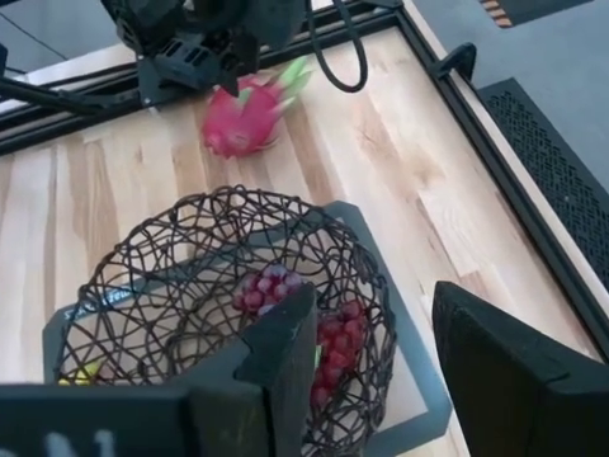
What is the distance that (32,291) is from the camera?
22.18 inches

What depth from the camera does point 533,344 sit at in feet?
0.22

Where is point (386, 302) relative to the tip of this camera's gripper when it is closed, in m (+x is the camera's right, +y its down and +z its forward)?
(0.054, 0.047, 0.253)

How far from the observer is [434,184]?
52.4 centimetres

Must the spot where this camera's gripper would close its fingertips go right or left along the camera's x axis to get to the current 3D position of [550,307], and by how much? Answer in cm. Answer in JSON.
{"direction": "right", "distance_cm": 25.2}

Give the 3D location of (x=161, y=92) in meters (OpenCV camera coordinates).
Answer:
(-0.220, -0.212, 0.652)

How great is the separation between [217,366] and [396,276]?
43.5 cm

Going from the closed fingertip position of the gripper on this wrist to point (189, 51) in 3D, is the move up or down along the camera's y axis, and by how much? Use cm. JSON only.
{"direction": "up", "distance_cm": 18.4}

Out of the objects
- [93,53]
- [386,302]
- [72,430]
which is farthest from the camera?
[93,53]

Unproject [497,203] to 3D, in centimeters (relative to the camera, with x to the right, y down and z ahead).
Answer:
(24.4, -3.1, 49.5)

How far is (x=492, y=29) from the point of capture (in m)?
1.77

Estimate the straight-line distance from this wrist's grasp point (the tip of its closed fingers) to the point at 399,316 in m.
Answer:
0.37

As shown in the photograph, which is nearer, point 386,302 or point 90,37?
point 386,302

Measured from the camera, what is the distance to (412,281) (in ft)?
1.55

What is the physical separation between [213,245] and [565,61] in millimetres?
1799

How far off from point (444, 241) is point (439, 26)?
67.60 inches

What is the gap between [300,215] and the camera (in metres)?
0.43

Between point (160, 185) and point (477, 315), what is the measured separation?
0.58 meters

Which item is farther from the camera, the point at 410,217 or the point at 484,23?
the point at 484,23

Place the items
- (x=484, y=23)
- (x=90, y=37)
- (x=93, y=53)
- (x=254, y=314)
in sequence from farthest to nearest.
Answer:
(x=90, y=37) > (x=484, y=23) > (x=93, y=53) > (x=254, y=314)

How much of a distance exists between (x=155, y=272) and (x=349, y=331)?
24.4 centimetres

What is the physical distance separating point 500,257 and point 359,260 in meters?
0.19

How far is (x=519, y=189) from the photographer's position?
478mm

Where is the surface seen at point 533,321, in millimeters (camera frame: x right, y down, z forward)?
(251, 102, 425)

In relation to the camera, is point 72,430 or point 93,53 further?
point 93,53

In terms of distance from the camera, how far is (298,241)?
473 mm

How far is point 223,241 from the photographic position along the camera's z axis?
49.4cm
